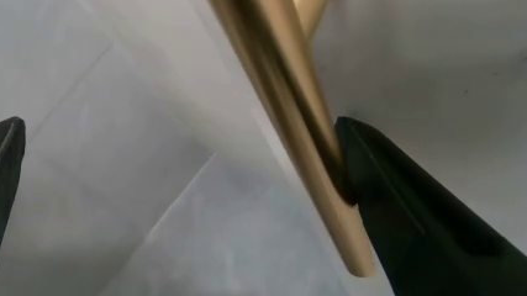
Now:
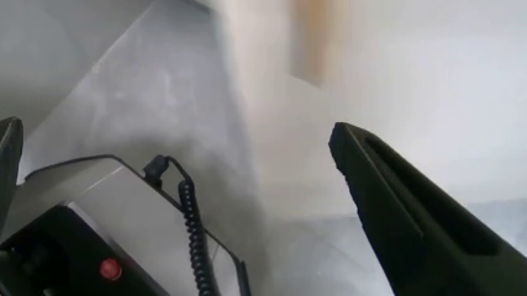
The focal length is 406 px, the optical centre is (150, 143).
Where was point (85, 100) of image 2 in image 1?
[138, 275]
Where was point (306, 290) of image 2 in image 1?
out of view
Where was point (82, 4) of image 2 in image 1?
[130, 175]
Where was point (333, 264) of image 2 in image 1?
out of view
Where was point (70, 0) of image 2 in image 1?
[117, 174]
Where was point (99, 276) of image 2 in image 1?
out of view
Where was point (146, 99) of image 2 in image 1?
[206, 282]
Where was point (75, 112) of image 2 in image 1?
[127, 291]
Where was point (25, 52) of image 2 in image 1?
[69, 233]
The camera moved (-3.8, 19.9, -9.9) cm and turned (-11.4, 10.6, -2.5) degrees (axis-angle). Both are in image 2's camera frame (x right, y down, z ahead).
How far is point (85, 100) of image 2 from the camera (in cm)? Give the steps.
In image 1: (138, 275)
Lens distortion: small
Without the rotation = (138, 275) rotated by (11.4, -10.6, 2.5) degrees = (60, 190)
Disparity in y = 190 - 100 = 90 px
Pixels from centre = 190 - 143 = 47 px
Depth = (focal length * move down - pixels from centre * move ahead) / disparity = (406 * 19.9 - 47 * (-9.9)) / 90 = (8079.4 - (-465.3)) / 90 = 8544.7 / 90 = 94.9 cm
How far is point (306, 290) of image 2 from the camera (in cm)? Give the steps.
In image 1: out of view, so can't triangulate
Depth ≈ 63.2 cm
